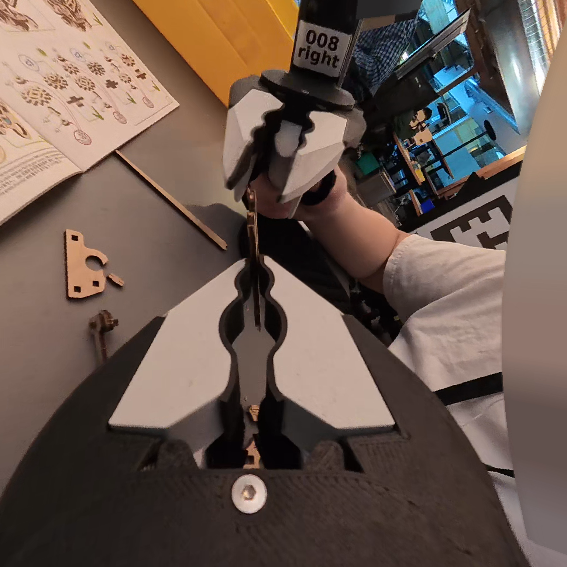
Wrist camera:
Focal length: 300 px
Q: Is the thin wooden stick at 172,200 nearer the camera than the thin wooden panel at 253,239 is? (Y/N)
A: N
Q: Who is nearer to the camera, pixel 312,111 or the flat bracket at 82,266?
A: the flat bracket at 82,266
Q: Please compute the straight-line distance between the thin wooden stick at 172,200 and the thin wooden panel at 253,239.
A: approximately 12.7 cm
